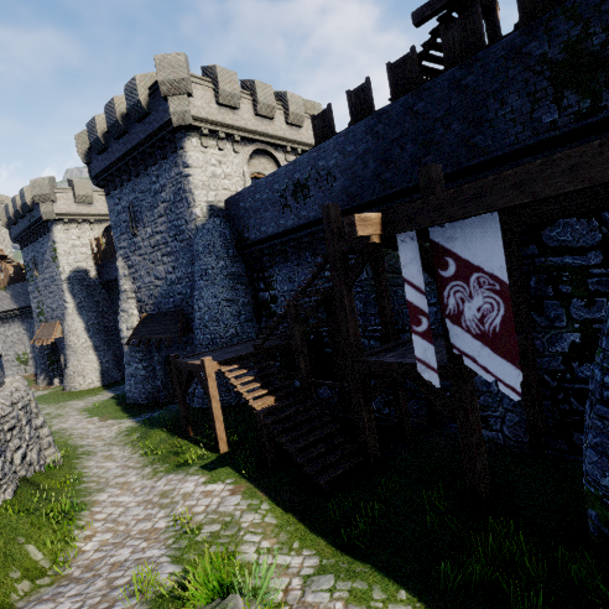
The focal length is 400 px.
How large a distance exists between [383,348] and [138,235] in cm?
1823

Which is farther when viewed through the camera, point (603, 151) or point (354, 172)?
point (354, 172)

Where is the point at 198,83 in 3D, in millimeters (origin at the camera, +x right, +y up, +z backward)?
(-5139, 10826, -19181)

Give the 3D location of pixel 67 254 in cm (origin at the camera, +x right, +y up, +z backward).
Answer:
(-1944, 422, -3316)

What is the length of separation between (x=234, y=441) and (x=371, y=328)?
20.6ft

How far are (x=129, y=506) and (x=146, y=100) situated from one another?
18.1 m

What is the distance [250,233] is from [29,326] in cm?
3756

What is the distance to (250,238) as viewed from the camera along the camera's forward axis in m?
18.9

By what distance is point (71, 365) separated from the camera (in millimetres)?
33048

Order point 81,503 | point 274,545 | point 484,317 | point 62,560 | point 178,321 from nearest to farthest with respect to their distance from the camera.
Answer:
point 484,317 → point 274,545 → point 62,560 → point 81,503 → point 178,321

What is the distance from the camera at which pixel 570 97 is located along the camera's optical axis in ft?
26.6

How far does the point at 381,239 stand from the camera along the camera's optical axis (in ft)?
21.5

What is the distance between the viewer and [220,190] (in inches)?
801

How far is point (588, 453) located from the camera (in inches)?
246

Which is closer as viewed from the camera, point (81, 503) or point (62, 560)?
point (62, 560)

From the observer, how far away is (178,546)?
840 cm

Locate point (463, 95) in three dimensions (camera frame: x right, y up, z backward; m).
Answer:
(4.09, 5.37, -9.86)

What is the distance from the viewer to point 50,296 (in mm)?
35396

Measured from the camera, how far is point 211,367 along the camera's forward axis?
13.1 meters

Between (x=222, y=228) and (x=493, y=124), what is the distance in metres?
13.6

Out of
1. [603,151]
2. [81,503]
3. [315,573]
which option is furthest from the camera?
[81,503]

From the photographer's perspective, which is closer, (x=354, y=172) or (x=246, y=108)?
(x=354, y=172)

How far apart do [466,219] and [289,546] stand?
23.3 feet
